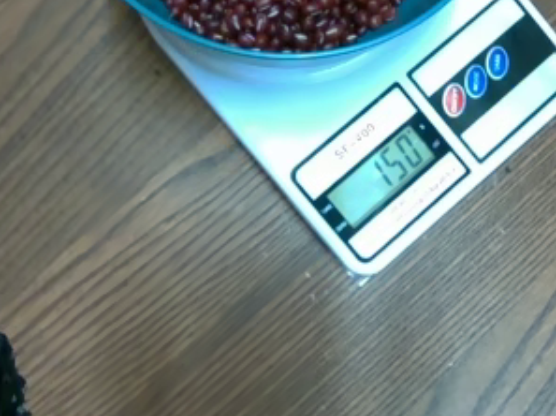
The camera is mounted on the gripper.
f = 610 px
Prompt: Which image half, right or left, should the arm drop a lid in so it is on the other side from the display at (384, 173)?
(A) right (B) left
Response: B

Prompt: Rotate the picture 90 degrees anticlockwise: which edge, top or bottom, is the display now closer to?
(A) bottom (B) top
Response: B

